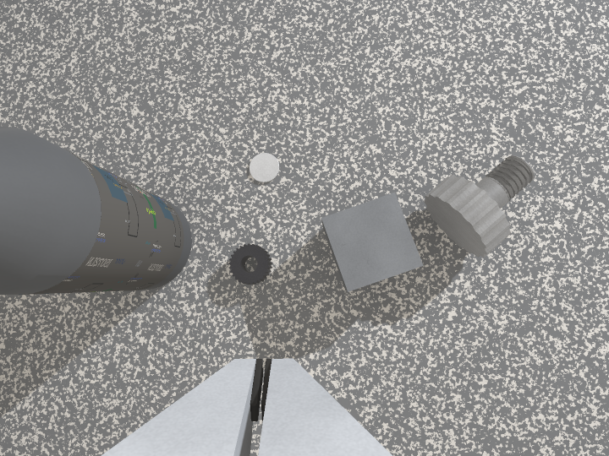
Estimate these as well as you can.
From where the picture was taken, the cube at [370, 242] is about 22.2 cm away.
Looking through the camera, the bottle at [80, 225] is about 15.3 cm away.
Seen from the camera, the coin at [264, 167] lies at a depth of 27.4 cm.
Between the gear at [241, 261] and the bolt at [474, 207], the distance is 13.9 cm.
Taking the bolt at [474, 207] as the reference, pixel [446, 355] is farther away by 3.5 cm.
